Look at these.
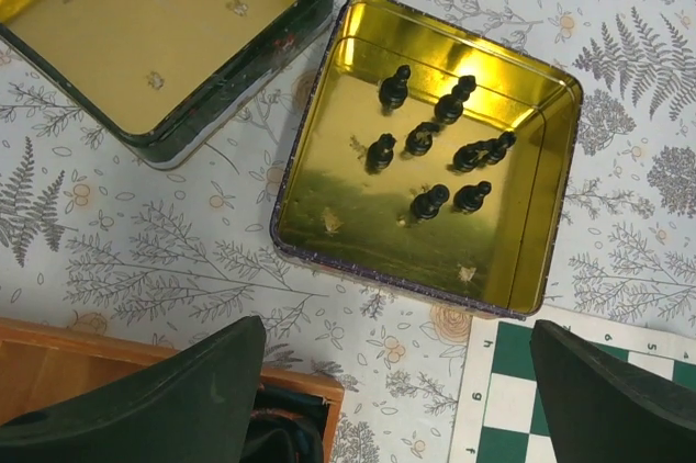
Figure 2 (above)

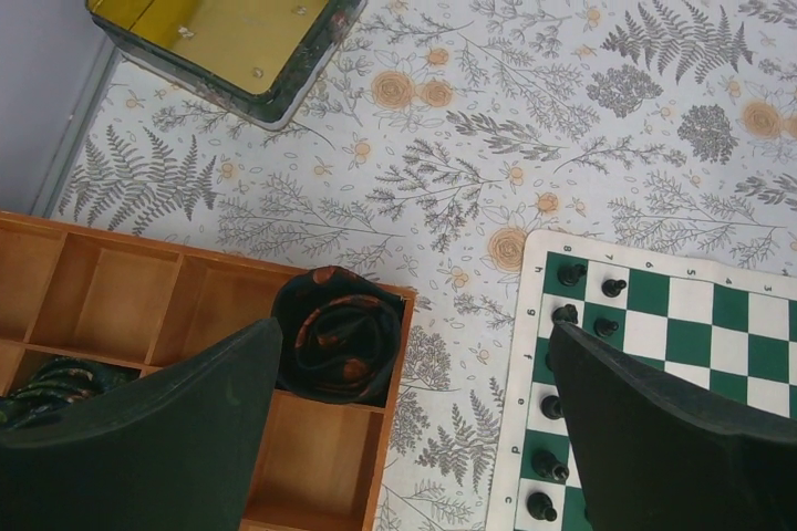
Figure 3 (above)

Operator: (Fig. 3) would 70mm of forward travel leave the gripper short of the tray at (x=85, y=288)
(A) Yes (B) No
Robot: (A) Yes
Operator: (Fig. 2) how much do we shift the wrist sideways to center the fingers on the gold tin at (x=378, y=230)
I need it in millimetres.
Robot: Left: 18mm
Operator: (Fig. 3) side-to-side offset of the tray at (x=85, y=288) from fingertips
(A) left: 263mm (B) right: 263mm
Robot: (A) left: 263mm
